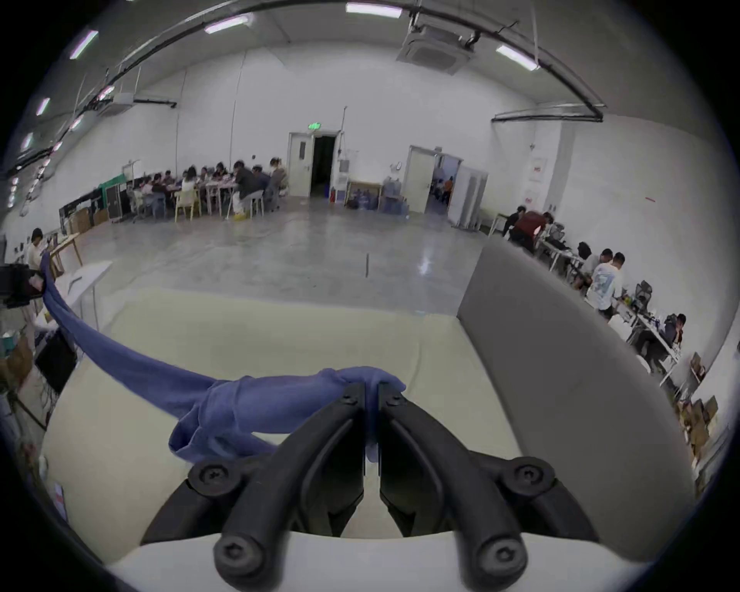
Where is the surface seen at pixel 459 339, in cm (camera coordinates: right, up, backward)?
(43.9, -21.1, -101.2)

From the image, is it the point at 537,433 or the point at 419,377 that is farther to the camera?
the point at 419,377

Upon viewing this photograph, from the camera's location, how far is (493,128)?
489.8cm

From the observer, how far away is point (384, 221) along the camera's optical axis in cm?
496.2

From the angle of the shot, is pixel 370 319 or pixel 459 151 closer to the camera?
pixel 370 319

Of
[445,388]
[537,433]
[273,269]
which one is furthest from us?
[273,269]

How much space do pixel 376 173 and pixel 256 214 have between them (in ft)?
12.049

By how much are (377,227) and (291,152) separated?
389.6cm

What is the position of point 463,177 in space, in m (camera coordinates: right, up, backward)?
(2.728, 3.502, -5.461)

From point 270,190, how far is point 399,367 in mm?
4874

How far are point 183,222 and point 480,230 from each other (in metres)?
8.172

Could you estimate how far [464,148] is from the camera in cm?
539.5

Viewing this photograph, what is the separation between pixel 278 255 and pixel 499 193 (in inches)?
282.22

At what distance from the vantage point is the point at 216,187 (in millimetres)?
3617

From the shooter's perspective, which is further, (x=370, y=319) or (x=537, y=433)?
(x=370, y=319)

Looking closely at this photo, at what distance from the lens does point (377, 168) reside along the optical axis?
579.5cm

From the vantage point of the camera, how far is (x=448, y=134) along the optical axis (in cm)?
516.7

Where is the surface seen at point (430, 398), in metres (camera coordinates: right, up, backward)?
(0.216, -0.365, -0.711)

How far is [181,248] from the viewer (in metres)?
2.448

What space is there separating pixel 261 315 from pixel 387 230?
12.473 feet

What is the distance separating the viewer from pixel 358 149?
5450mm

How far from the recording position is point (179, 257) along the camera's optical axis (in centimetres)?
223.3

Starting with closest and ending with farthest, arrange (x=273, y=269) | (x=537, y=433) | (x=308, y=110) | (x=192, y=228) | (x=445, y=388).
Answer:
(x=537, y=433), (x=445, y=388), (x=273, y=269), (x=192, y=228), (x=308, y=110)
